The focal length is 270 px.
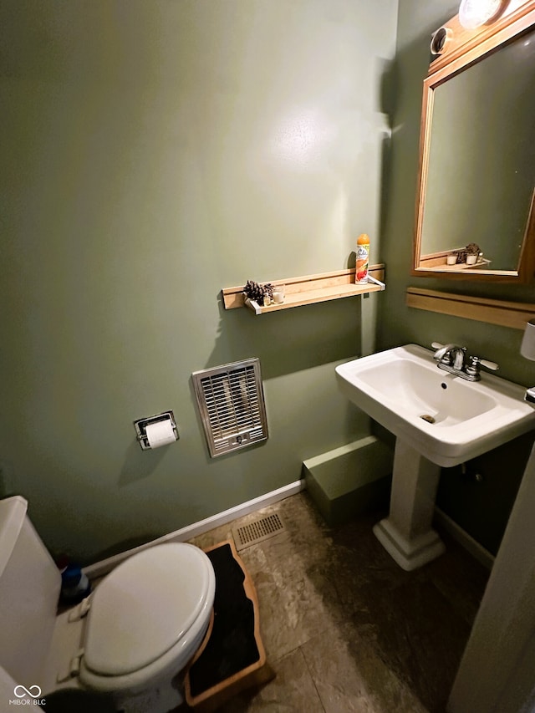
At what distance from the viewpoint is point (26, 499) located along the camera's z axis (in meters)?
1.06

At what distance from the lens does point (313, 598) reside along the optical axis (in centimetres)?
117

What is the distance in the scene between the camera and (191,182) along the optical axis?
3.22ft

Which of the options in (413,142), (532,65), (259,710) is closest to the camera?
(532,65)

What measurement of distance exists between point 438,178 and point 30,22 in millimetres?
1335

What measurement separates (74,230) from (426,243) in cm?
130

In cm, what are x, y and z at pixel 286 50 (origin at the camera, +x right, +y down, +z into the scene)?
(7, -107, 97)

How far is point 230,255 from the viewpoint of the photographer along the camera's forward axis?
110 centimetres

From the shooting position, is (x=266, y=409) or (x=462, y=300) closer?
(x=462, y=300)

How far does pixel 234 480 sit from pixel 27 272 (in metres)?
1.24

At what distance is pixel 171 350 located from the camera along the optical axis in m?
1.13

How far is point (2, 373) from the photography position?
0.92 m

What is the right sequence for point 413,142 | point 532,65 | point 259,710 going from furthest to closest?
point 413,142, point 259,710, point 532,65

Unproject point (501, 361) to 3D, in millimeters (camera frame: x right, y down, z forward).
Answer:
(824, 18, 969)

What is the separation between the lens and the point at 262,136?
1.01 metres

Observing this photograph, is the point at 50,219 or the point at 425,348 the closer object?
the point at 50,219

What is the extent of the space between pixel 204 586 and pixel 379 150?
1.81 meters

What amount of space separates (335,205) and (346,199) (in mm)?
58

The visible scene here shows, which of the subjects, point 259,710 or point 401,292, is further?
point 401,292

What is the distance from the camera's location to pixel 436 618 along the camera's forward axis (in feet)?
3.51

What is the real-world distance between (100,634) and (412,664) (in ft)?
3.41

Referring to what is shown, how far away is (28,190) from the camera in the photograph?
2.70 feet

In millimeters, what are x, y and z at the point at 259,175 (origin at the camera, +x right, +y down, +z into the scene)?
(-30, -689, 1050)
